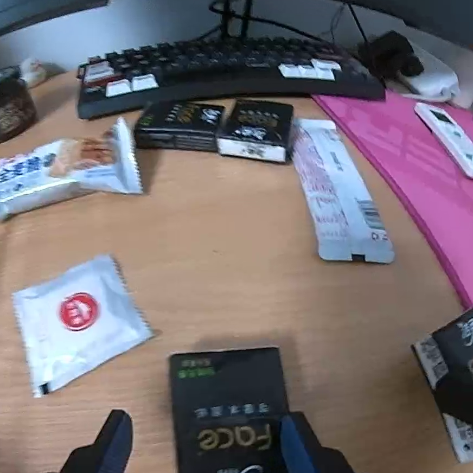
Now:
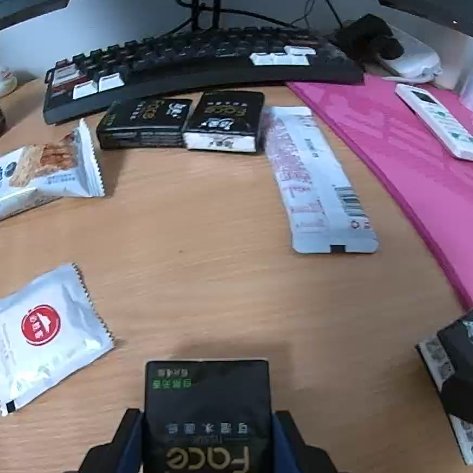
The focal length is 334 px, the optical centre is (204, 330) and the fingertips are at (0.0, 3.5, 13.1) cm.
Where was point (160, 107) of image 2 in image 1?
[195, 111]
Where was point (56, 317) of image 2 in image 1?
[95, 305]
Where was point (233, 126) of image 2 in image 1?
[266, 136]
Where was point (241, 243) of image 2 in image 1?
[270, 247]
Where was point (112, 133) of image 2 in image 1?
[148, 133]
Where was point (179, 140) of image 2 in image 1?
[212, 145]
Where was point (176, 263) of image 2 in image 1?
[210, 262]
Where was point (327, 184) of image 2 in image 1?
[350, 196]
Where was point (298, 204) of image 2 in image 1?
[324, 214]
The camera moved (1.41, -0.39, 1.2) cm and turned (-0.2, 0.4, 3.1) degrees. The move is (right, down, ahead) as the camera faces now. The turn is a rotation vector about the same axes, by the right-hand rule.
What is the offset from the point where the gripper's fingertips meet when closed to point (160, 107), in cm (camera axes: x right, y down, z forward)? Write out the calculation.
In image 1: (195, 111)
Lens distortion: too large to triangulate
Depth by eye ≈ 19.8 cm
Right of the camera ≈ -3.2 cm
Down from the camera ≈ -15.9 cm
Offset = (right, down, depth) − fingertips = (-3.2, -15.9, 19.8) − (0.0, 3.5, 13.1) = (-3.2, -19.4, 6.7) cm
Between the fingers? no
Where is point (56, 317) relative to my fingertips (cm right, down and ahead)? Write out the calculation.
In image 1: (95, 305)
Lens distortion: too large to triangulate
Depth by eye ≈ 15.0 cm
Right of the camera ≈ -7.1 cm
Down from the camera ≈ -0.6 cm
Offset = (right, down, depth) − fingertips = (-7.1, -0.6, 15.0) − (0.0, 3.5, 13.1) = (-7.1, -4.1, 1.9) cm
Between the fingers? no
